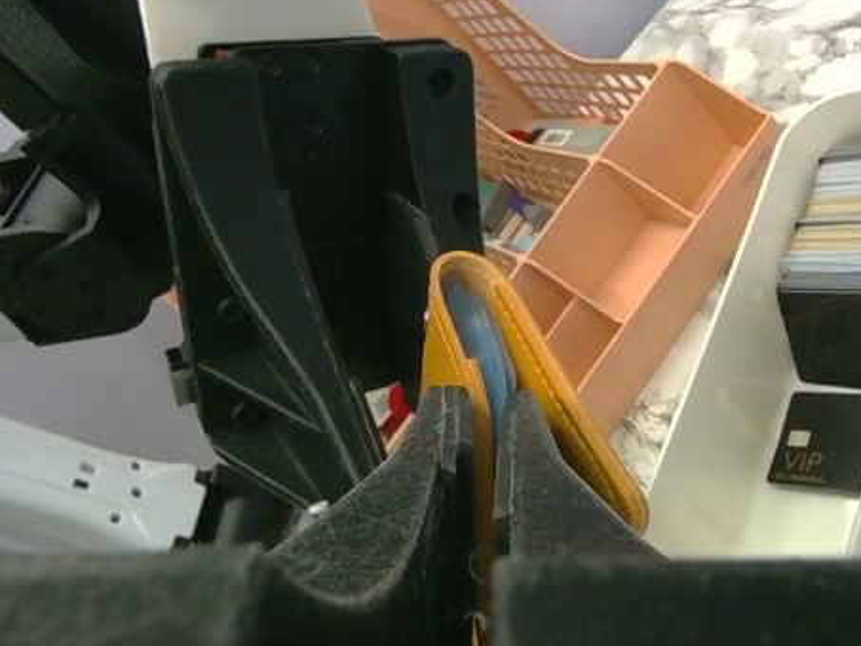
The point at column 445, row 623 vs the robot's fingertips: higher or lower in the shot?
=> Lower.
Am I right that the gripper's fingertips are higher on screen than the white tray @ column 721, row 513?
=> Yes.
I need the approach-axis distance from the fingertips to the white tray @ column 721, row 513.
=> About 9.3 cm.
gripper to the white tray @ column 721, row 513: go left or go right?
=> Right.
